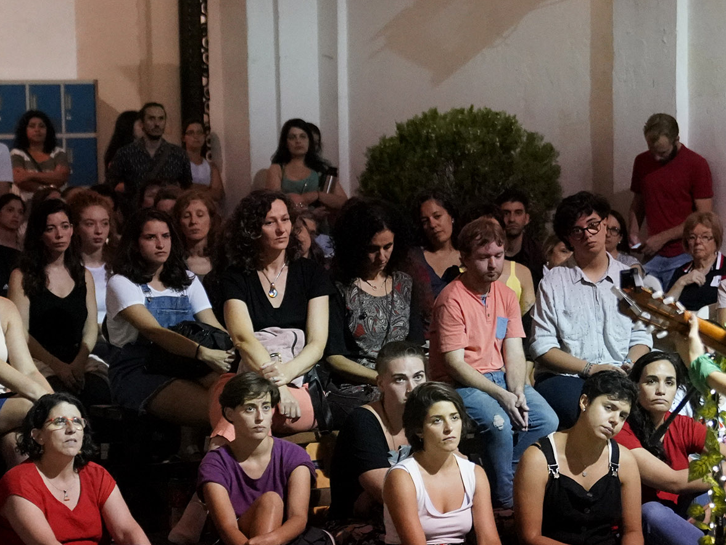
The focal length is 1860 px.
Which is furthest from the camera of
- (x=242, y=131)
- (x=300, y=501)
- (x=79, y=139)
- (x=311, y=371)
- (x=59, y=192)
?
(x=79, y=139)

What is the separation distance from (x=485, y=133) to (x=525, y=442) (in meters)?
3.96

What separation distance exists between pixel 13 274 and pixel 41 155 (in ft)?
16.2

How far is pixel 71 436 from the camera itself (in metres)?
6.36

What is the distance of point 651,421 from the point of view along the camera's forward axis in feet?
23.4

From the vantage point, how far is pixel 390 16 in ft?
40.7

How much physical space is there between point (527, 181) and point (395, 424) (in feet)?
14.1

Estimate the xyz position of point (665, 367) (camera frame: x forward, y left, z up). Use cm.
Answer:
(707, -116, -36)

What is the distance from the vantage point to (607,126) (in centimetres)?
1127

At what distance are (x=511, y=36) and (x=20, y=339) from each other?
4.99m

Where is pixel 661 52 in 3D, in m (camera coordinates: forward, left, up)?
(10.74, -1.72, 1.26)

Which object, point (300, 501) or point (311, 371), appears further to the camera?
point (311, 371)

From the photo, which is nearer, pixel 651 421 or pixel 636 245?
pixel 651 421

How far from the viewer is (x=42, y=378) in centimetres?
764

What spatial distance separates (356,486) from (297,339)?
112 cm

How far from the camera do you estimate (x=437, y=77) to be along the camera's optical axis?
479 inches

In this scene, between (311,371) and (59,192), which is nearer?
(311,371)

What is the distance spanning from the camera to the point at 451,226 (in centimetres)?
883

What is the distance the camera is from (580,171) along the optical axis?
1144cm

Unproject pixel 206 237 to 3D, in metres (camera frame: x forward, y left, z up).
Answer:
(8.47, 0.71, 0.16)

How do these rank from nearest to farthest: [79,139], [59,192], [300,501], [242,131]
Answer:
[300,501] → [59,192] → [242,131] → [79,139]

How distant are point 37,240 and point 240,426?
6.42ft

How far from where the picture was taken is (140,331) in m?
7.79
